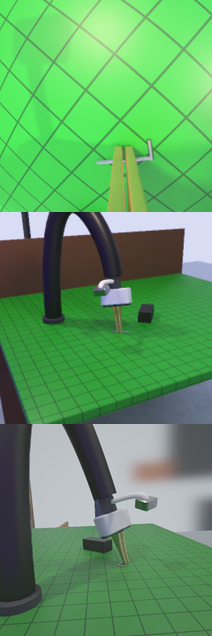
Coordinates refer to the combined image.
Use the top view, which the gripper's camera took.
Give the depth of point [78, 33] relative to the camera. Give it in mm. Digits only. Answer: 166
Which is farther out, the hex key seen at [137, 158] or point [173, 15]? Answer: hex key seen at [137, 158]
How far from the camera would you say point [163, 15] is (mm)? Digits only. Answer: 145
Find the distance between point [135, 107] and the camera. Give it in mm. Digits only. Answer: 170
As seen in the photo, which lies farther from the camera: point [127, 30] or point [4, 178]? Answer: point [4, 178]
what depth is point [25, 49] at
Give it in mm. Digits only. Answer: 183
